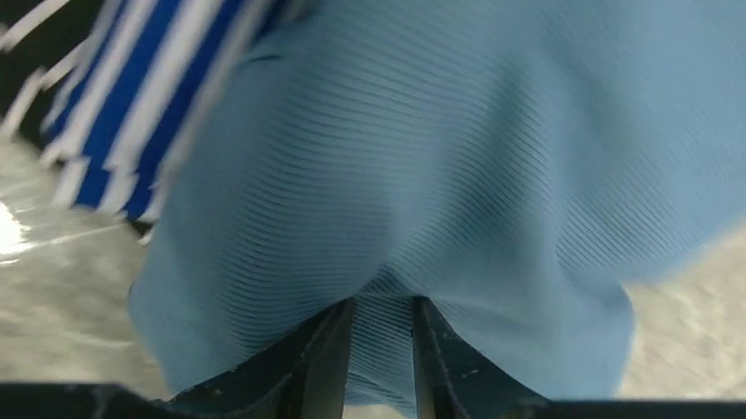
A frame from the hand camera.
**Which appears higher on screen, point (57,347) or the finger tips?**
The finger tips.

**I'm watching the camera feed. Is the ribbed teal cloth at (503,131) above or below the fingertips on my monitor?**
Above.

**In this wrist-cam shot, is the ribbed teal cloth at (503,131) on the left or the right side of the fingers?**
Right!

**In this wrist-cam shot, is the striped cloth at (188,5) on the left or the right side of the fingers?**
Left!

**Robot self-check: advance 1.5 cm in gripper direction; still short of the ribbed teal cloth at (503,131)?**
yes

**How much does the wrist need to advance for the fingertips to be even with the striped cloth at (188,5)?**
Approximately 3.3 cm.

